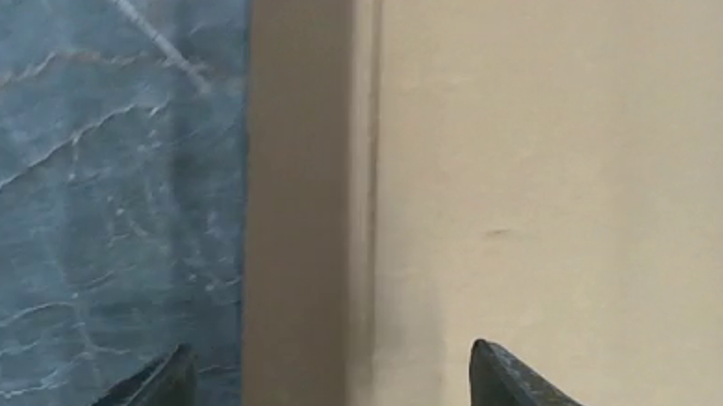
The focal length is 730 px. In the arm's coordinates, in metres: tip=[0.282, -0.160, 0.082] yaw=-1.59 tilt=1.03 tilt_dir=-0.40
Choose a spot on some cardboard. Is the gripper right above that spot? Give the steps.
Cardboard: pixel (558, 130)
Where the gripper would land: (211, 347)
Gap right in the image ≈ 0.070 m
Gap up in the image ≈ 0.057 m
Image right, in the arm's axes = (cos(yaw), sin(yaw)) = (cos(-1.59), sin(-1.59)) = (-0.019, -1.000)
Image up, in the arm's axes = (-sin(yaw), cos(yaw)) = (1.000, -0.019)
Move = gap right × image right + gap up × image up = 0.070 × (-0.019, -1.000) + 0.057 × (1.000, -0.019) = (0.056, -0.071) m
Goal = tip + move = (0.282, -0.160) + (0.056, -0.071) = (0.338, -0.231) m
Distance to move = √(0.056² + (-0.071)²) = 0.090 m
Lined up (within 0.02 m)? 0.090 ≥ 0.02, so no
